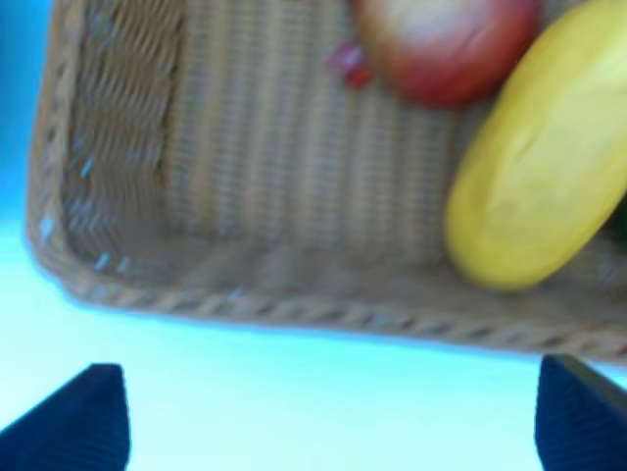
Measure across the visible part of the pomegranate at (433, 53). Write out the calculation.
Physical span ~ 8.7 cm
Edges: (338, 53), (522, 53)
Apparent span = 522 - 338 = 184 px
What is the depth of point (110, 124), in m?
0.254
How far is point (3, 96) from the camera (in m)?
0.293
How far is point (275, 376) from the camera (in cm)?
29.3
